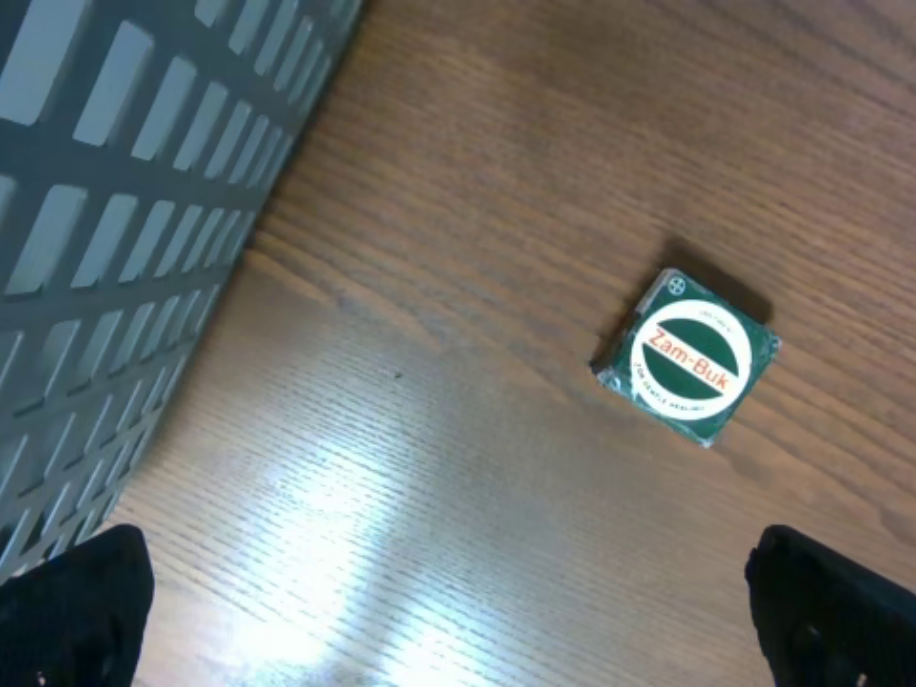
I need the width of the small green tin. Give it in cm.

approx. 6.4 centimetres

Please report the distance between the lens and the small green tin. Give it in cm.

approx. 28.8 centimetres

